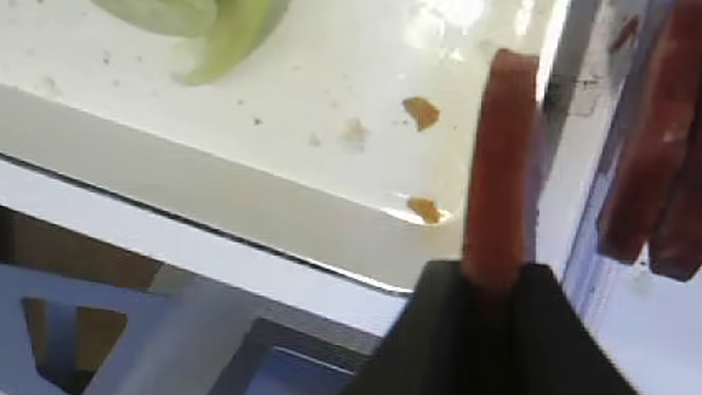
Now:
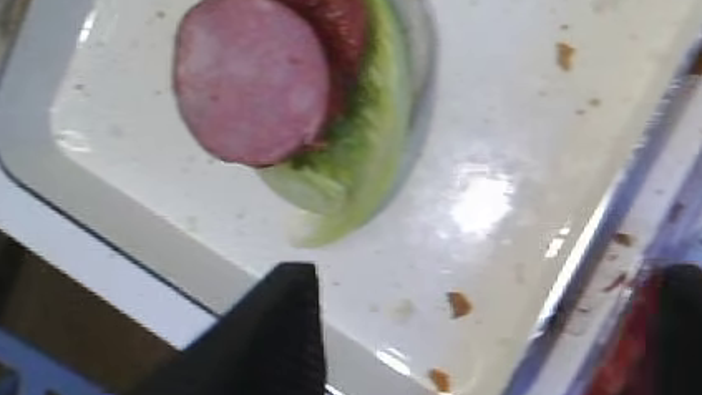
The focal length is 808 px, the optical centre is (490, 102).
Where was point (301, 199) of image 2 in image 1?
[153, 22]
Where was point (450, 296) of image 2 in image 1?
[407, 104]
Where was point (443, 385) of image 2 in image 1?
[431, 214]
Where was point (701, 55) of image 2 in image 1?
out of view
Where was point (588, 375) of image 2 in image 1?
on the gripper
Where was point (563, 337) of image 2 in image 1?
[569, 122]
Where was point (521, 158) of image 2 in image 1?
out of view
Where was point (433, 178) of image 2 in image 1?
out of view
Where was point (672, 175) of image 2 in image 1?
out of view
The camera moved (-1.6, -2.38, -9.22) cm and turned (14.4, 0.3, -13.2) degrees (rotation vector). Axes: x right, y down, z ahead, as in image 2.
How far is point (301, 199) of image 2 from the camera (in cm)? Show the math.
Same point in image 1: (153, 22)
Lens distortion: small
Corrected for the turn = (153, 22) rotated by (-14.4, -0.3, 13.2) degrees = (154, 149)
Parallax in x = 154 - 301 = -147 px
Pixels from centre = 154 - 490 = -336 px
Depth = (focal length * move right - pixels from centre * move ahead) / parallax = (808 * (-1.6) - (-336) * (-9.22)) / (-147) = (-1292.8 - 3097.92) / (-147) = -4390.72 / (-147) = 29.9 cm
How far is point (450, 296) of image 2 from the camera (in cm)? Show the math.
Same point in image 1: (407, 104)
Lens distortion: small
Corrected for the turn = (407, 104) rotated by (-14.4, -0.3, 13.2) degrees = (378, 289)
Parallax in x = 378 - 450 = -72 px
Pixels from centre = 378 - 490 = -112 px
Depth = (focal length * move right - pixels from centre * move ahead) / parallax = (808 * (-1.6) - (-112) * (-9.22)) / (-72) = (-1292.8 - 1032.64) / (-72) = -2325.44 / (-72) = 32.3 cm
